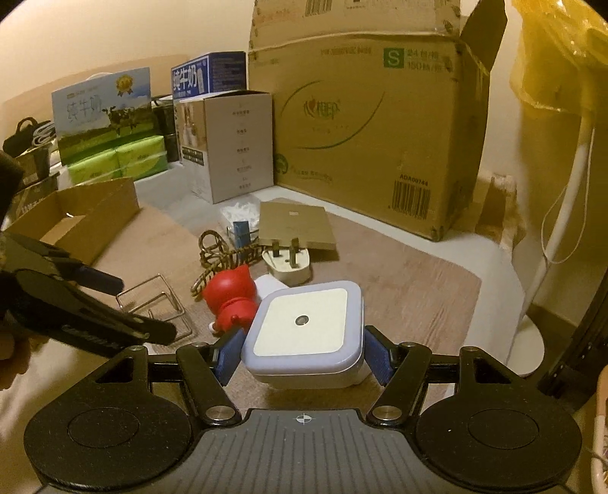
Question: Are the camera and the white square night light located at column 304, row 327 more than 11 in apart?
Answer: no

Question: If I drew a straight line from point column 372, row 114 to the grey product box located at column 228, row 144, how long would it be? Round it.
Answer: approx. 9 in

Question: Estimate the distance between the camera and the rack located at column 154, row 299. Round it.
Answer: approx. 11 in

Question: Next: depth of point column 205, row 29 minus depth of point column 504, row 119. Round it.
Answer: approx. 26 in

